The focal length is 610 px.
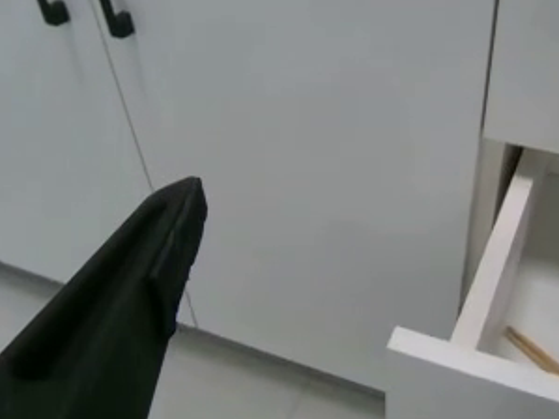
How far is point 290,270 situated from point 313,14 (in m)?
0.308

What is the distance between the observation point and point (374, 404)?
0.837 m

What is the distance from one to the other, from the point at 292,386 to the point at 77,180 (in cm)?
39.6

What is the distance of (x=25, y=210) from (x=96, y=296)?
2.818ft

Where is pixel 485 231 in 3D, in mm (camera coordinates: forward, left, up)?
(550, -194, -20)

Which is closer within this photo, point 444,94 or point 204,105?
point 444,94

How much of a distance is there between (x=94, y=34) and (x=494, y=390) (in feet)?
1.669

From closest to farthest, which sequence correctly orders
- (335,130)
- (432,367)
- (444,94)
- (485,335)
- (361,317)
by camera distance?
(432,367) < (485,335) < (444,94) < (335,130) < (361,317)

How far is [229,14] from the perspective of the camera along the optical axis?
0.546 meters

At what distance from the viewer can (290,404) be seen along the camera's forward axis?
85.9 centimetres

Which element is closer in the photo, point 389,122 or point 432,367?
point 432,367

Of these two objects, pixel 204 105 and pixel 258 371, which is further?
pixel 258 371

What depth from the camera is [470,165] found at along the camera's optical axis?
51.4 cm

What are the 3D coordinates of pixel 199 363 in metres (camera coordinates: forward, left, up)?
(0.932, 0.115, -0.231)

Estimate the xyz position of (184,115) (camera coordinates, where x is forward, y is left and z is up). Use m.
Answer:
(0.645, 0.092, 0.095)

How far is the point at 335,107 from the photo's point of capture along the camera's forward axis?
0.549 meters

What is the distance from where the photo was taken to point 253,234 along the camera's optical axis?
706 mm

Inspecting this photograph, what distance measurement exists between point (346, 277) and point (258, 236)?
110mm

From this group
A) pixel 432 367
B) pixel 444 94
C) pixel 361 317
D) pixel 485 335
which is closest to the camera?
pixel 432 367

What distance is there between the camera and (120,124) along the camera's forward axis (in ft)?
2.298

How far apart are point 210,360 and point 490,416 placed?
632 mm

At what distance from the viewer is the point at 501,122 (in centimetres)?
47.6

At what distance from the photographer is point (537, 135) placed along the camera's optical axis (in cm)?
46.7
